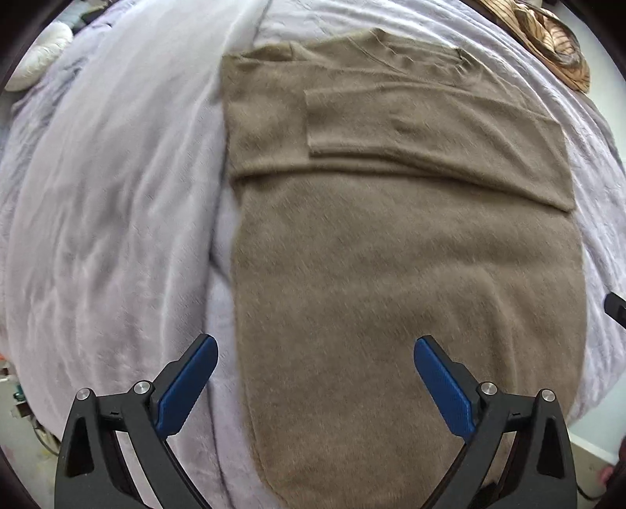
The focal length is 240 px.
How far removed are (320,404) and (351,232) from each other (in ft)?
0.426

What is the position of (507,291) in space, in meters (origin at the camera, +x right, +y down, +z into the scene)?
(0.163, 0.021, 0.154)

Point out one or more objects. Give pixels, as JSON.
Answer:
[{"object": "smoother lilac sheet", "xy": [98, 196]}]

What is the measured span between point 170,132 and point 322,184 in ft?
0.555

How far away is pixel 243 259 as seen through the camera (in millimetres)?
185

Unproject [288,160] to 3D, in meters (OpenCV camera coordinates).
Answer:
(-0.020, -0.086, 0.182)

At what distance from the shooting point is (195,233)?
0.179 metres

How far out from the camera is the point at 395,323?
0.158m

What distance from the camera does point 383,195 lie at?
0.175 meters

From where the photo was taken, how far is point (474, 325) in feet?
0.504

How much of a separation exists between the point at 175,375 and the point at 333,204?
0.148 m

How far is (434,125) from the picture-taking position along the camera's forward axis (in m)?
0.170

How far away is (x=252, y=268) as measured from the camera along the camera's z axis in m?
0.183

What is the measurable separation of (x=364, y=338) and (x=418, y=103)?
0.212 meters

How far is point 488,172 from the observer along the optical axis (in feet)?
0.535
